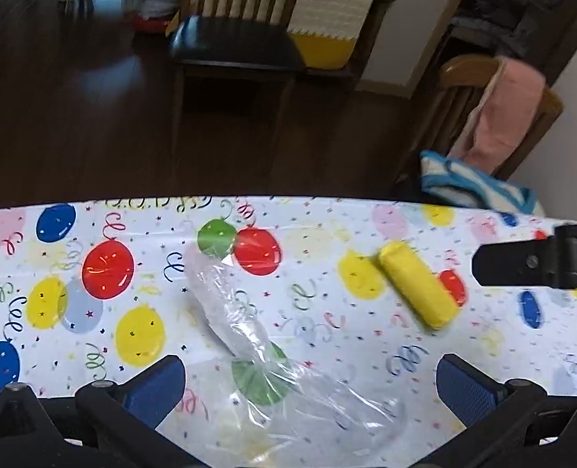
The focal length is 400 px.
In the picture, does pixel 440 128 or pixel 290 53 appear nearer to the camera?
pixel 440 128

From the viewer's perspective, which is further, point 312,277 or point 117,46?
point 117,46

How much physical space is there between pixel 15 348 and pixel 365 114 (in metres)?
1.76

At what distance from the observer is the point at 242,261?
0.32 m

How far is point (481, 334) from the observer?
12.77 inches

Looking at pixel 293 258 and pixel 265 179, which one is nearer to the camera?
pixel 293 258

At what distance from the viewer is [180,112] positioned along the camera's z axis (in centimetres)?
122.0

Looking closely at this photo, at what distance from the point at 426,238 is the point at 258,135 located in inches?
47.75

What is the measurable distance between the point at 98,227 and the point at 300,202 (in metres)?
0.18

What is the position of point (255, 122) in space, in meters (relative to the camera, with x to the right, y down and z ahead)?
(-0.137, -0.452, 1.547)

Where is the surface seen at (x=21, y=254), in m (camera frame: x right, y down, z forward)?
(-0.222, 0.013, 0.273)

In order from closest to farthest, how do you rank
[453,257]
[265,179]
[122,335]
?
[122,335]
[453,257]
[265,179]

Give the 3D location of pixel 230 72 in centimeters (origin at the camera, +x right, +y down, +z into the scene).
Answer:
(-17.9, -49.3, 112.6)

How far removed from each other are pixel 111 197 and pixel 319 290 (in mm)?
1079

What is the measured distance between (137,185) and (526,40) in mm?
2763

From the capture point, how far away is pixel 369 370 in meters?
0.28

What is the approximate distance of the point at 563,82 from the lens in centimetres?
80.0

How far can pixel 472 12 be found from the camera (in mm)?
2521

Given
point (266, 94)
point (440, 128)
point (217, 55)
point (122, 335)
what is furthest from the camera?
point (266, 94)

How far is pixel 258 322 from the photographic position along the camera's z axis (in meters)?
0.28

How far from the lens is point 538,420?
0.220ft

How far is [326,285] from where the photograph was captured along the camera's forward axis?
0.32m

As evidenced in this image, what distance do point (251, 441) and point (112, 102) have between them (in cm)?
159.7
